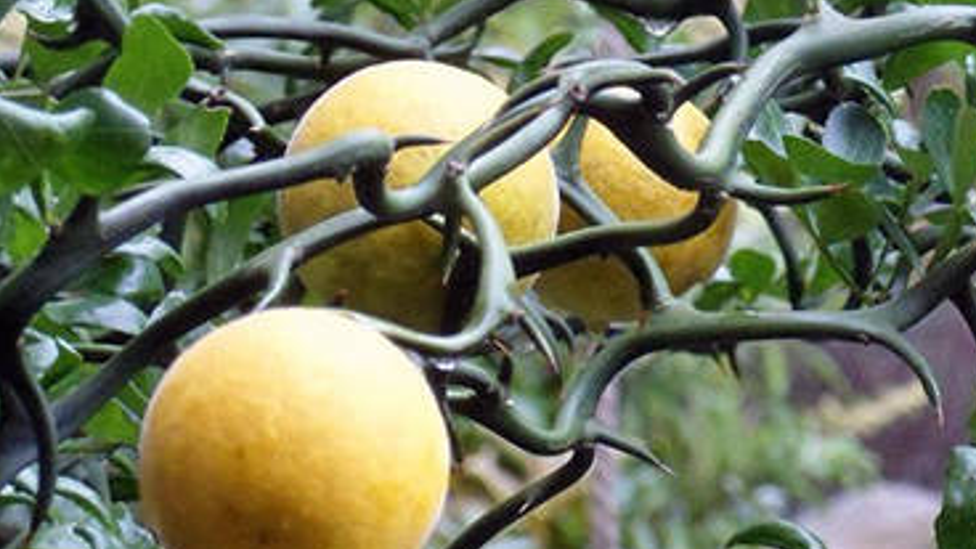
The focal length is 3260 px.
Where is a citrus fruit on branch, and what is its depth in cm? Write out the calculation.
Location: (293, 462)
Edge pixels: (147, 521), (433, 401)
Span in pixels = √((433 - 147)² + (521 - 401)²) = 310 px
Actual span ≈ 4.1 cm
Distance from the camera = focal length · actual span / span in pixels = 3260 · 4.1 / 310 = 43.1 cm
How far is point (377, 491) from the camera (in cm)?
43.8
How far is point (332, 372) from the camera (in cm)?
43.0
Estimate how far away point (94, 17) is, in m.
0.56
